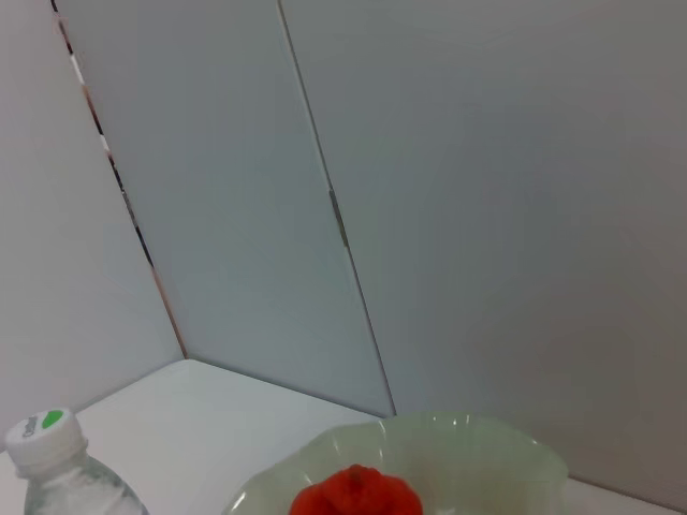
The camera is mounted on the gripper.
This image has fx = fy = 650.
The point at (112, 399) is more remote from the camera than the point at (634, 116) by 489 millimeters.
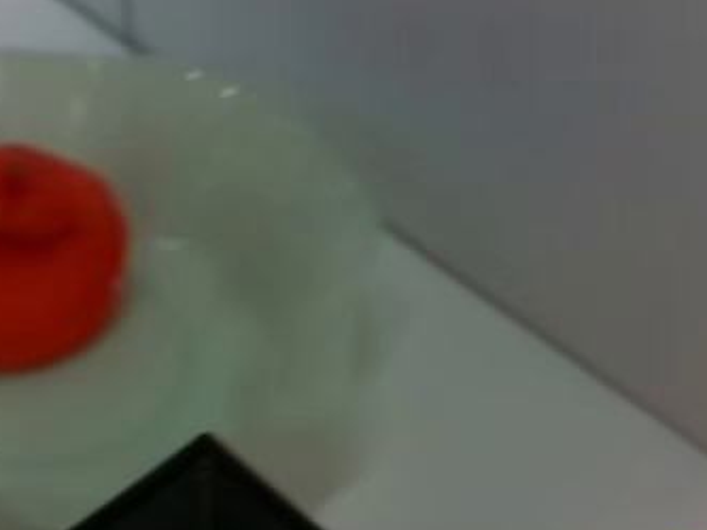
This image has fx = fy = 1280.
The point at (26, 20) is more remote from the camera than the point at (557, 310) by 140 millimeters.
